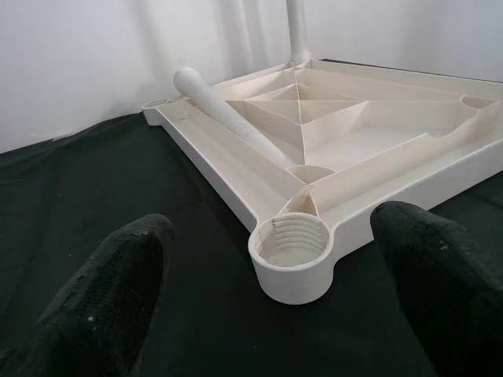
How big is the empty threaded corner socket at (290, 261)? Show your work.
Real size ~ 5.6 cm
Edges: (289, 213), (292, 304)
Size in the image = sqrt((292 - 289)**2 + (304 - 213)**2) = 91 px
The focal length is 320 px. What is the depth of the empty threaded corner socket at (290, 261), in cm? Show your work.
Distance = focal length * real size / size in the image = 320 * 5.6 / 91 = 19.7 cm
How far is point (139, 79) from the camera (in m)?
0.624
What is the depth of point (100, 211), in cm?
35.5
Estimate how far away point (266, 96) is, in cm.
48.2
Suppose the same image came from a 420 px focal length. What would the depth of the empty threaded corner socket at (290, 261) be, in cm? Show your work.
Distance = focal length * real size / size in the image = 420 * 5.6 / 91 = 25.8 cm
